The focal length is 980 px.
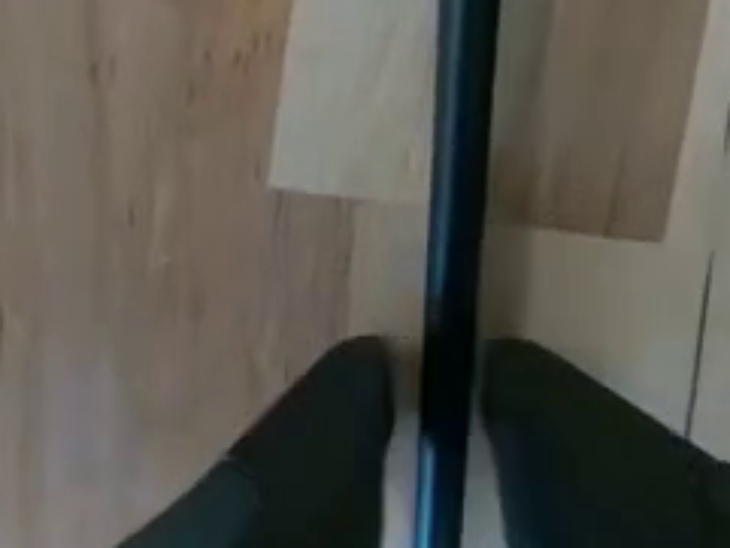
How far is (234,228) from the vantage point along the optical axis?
104 mm

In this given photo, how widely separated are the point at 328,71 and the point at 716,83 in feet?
0.136

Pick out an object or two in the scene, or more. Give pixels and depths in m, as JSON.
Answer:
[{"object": "thin brush", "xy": [449, 116], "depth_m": 0.100}]

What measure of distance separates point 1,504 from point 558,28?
79 mm

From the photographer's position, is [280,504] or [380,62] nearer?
[280,504]

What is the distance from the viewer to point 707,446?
11.1 centimetres

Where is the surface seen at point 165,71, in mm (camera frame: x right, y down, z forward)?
(-21, -21, 101)

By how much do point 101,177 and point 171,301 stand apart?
1.5 cm

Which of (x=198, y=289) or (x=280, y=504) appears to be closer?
(x=280, y=504)

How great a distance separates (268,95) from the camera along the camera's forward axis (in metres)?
0.102

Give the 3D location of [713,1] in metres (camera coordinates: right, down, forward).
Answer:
(0.037, -0.029, 0.102)

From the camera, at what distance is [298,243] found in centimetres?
10.5

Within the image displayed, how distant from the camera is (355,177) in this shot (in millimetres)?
104

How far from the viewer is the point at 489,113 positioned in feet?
0.331

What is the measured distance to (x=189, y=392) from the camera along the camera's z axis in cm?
10.7

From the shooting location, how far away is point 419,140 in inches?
4.07

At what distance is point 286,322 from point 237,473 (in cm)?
3.5
